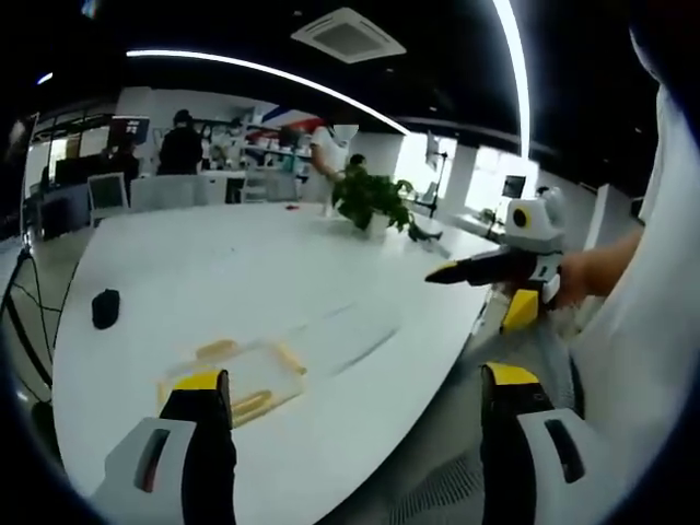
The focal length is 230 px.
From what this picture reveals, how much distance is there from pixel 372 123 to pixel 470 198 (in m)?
3.537

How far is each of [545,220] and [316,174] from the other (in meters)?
1.707

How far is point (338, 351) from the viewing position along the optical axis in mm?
347

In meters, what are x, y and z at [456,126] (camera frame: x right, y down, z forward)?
(2.450, -3.331, 4.545)

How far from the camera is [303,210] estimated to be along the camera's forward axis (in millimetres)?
1229

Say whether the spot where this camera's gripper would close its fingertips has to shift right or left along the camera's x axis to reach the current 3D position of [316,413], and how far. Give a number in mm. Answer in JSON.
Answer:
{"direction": "left", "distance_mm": 45}

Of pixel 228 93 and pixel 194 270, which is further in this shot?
pixel 228 93

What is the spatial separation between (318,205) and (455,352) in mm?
1264

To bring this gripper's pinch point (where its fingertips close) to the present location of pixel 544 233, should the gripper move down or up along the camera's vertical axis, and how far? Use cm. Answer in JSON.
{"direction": "up", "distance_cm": 8.5}

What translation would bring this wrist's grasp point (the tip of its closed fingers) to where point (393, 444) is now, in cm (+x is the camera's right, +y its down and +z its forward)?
(4.7, 16.3, 8.5)

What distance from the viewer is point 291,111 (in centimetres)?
474.9

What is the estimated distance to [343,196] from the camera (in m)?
0.904

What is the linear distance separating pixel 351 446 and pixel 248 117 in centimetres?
572.3

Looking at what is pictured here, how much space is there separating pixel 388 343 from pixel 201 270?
44.0cm

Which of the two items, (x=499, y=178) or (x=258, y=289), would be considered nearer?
(x=258, y=289)

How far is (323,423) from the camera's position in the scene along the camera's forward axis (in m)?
0.223

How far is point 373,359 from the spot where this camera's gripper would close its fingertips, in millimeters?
245

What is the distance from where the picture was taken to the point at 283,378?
27.2 cm

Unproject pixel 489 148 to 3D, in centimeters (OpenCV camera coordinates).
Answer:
(329.9, -284.5, 452.7)

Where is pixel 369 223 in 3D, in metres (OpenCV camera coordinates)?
(0.053, -0.160, 0.924)

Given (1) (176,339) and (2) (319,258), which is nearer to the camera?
(1) (176,339)

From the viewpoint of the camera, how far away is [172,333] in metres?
0.270

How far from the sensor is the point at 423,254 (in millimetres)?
937

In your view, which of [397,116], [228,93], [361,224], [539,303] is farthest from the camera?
[397,116]

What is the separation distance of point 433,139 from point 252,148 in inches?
153.48

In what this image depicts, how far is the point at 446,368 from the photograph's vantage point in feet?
1.147

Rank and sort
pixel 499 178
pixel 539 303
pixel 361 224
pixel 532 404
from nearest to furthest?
pixel 532 404 → pixel 539 303 → pixel 361 224 → pixel 499 178
